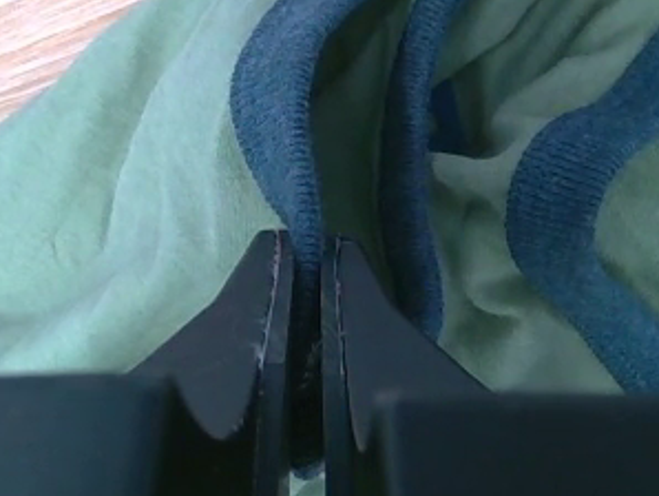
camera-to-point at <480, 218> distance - 193 mm
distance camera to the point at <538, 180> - 183 mm
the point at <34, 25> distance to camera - 252 mm
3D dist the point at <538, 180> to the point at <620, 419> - 153 mm
